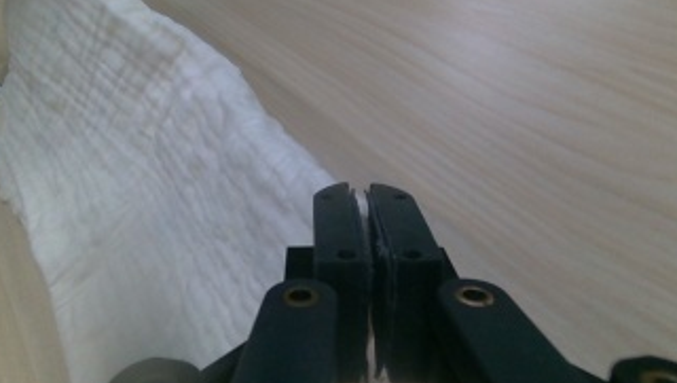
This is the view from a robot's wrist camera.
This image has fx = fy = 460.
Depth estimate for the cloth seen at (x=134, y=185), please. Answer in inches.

9.1 inches

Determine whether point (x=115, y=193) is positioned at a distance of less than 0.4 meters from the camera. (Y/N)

Y

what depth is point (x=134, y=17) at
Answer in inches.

8.7 inches

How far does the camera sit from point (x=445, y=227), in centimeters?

20.4 centimeters

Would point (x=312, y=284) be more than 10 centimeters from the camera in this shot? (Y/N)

N

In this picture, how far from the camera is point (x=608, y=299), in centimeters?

17.5 centimeters

